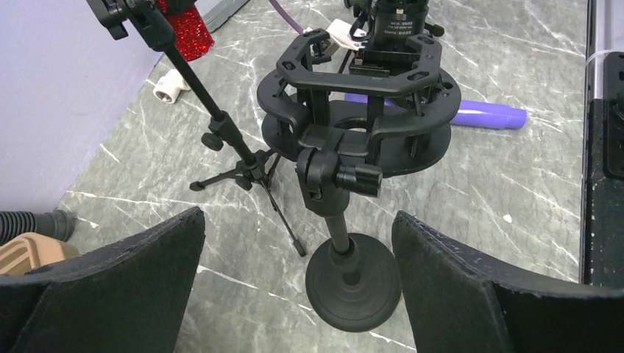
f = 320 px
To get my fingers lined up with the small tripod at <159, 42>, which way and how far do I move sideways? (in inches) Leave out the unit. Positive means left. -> +4.0
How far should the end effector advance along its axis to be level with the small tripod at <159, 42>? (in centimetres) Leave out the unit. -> 13.2
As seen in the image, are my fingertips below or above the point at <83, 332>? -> above
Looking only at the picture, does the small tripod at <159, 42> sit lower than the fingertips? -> no
